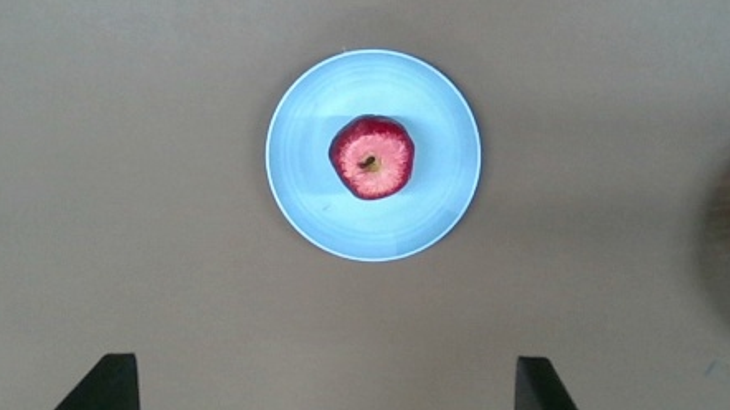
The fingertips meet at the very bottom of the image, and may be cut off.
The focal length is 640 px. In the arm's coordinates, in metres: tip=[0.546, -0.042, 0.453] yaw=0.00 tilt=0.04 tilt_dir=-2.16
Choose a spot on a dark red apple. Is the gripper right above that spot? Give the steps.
Dark red apple: at (370, 152)
Going straight down, the gripper lands at: (365, 171)
Offset right in the picture ≈ 0.004 m
Offset up in the picture ≈ 0.016 m
Picture right, in the arm's axes = (cos(yaw), sin(yaw)) = (cos(0.00), sin(0.00)) = (1.000, 0.000)
Picture up, in the arm's axes = (-sin(yaw), cos(yaw)) = (0.000, 1.000)
Move = offset right × picture right + offset up × picture up = 0.004 × (1.000, 0.000) + 0.016 × (0.000, 1.000) = (0.004, 0.016) m
Target = tip + move = (0.546, -0.042) + (0.004, 0.016) = (0.550, -0.026) m
Length of the move = √(0.004² + 0.016²) = 0.016 m
Lined up (within 0.02 m)? 0.016 < 0.02, so yes
